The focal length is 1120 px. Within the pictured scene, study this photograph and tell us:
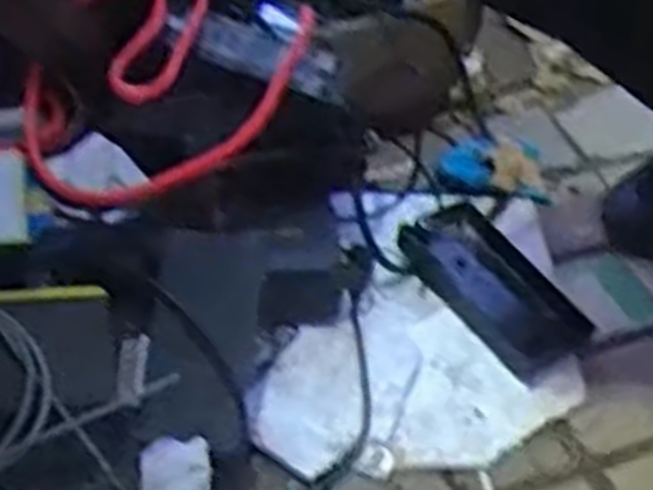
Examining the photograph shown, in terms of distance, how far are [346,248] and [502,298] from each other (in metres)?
0.136

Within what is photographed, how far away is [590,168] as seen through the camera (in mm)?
1082

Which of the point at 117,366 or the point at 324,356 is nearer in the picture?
the point at 117,366

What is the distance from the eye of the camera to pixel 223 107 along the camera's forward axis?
3.158ft

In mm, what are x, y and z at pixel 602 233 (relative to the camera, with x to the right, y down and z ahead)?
(252, -10, 1018)

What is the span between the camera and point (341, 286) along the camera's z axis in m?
0.906

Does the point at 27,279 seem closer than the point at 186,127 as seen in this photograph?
Yes

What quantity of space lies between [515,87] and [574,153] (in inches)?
5.71

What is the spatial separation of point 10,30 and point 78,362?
0.992 feet

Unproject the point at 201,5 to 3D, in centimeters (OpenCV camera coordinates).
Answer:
(-9.8, -18.9, 90.6)

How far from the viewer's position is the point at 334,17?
1.084 metres

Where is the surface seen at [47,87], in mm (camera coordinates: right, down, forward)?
(-211, -119, 864)

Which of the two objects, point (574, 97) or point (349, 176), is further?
point (574, 97)

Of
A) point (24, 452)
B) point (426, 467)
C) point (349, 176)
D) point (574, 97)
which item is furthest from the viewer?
point (574, 97)

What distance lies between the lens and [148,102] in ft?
2.879

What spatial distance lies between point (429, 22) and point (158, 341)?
435mm

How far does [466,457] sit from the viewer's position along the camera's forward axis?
82.0cm

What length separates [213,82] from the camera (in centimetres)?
93.8

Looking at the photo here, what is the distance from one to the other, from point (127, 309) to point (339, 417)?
0.175 meters

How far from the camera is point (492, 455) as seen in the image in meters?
0.823

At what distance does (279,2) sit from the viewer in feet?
3.483

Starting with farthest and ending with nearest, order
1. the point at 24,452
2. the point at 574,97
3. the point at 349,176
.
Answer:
the point at 574,97, the point at 349,176, the point at 24,452

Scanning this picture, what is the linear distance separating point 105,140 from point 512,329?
35.3cm
